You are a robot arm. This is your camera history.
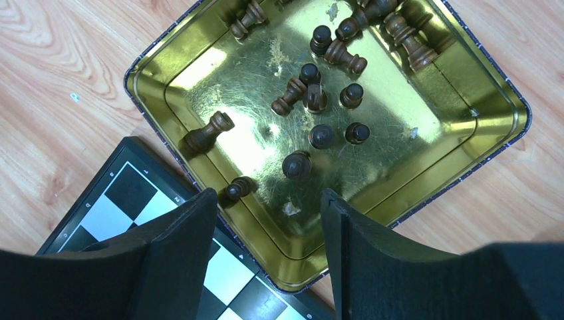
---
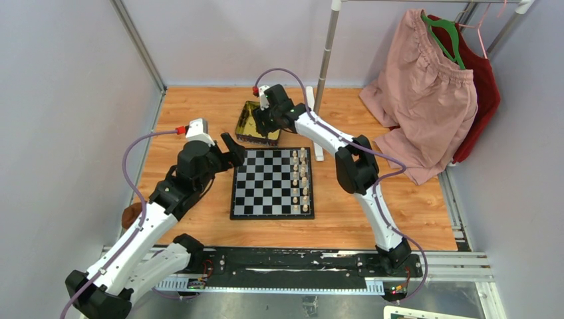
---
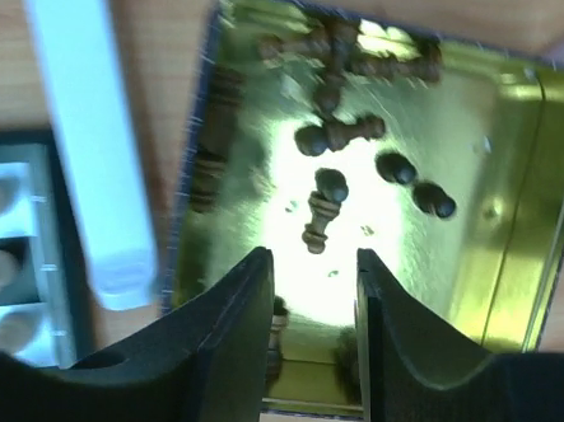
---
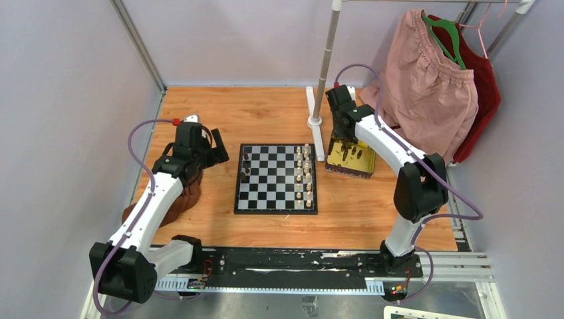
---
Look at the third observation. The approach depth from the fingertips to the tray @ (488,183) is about 4.3 in.
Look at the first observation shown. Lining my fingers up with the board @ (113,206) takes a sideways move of 4.8 in to the left.
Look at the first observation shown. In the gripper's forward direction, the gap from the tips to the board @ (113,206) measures 1.2 in.
